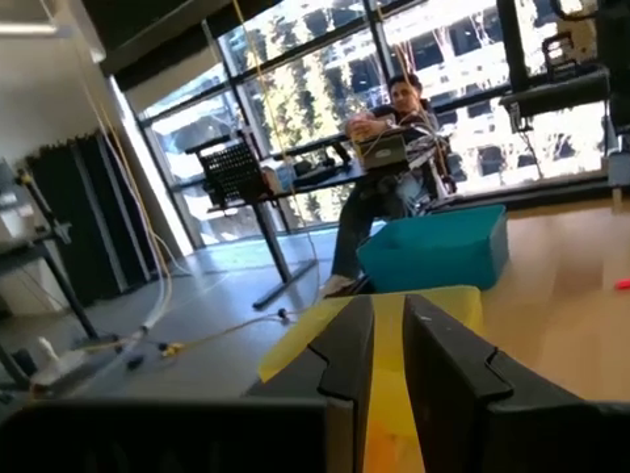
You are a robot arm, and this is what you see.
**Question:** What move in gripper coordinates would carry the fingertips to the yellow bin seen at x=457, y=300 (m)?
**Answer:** Right: 0.089 m; down: 0.134 m; forward: 0.263 m.

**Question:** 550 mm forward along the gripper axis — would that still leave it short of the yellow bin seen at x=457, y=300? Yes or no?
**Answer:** No.

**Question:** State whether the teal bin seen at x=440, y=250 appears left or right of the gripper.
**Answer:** Right.

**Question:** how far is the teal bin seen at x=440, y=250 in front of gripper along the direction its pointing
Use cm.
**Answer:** 41.1 cm.

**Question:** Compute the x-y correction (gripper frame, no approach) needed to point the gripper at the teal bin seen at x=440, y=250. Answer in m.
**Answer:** Right: 0.101 m; down: 0.141 m.

